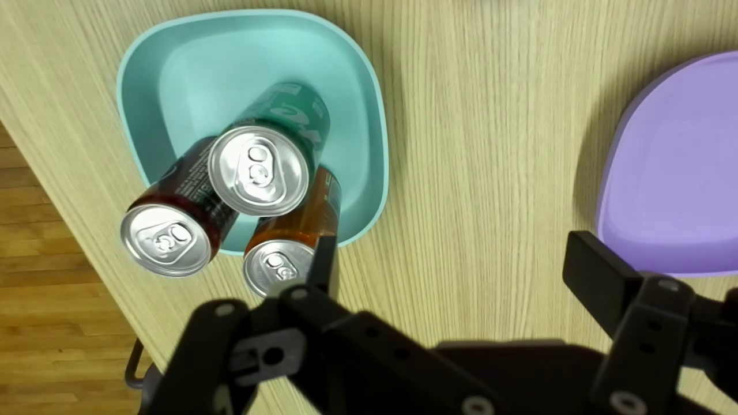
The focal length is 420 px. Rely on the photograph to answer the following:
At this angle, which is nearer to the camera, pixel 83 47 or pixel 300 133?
pixel 300 133

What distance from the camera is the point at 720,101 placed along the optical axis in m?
0.31

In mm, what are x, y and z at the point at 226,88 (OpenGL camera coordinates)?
(-106, 87, -309)

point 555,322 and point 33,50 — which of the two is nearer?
point 33,50

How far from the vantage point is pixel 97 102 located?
1.042 ft

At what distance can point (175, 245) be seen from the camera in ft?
0.80

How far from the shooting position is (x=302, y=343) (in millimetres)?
110

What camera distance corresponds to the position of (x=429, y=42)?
0.963 ft

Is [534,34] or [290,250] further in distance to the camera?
[534,34]

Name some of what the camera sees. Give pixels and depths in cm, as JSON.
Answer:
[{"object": "shallow purple plate", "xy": [680, 173], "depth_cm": 33.6}]

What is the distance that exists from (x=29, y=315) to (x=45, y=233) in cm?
39.1

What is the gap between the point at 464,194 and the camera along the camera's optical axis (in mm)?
350

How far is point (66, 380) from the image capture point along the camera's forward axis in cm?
161.1

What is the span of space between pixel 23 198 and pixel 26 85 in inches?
45.18

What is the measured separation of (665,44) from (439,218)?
202 mm

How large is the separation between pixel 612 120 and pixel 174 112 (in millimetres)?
327

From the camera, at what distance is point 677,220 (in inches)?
14.05

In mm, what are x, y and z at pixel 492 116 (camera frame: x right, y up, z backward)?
(90, 69, -318)
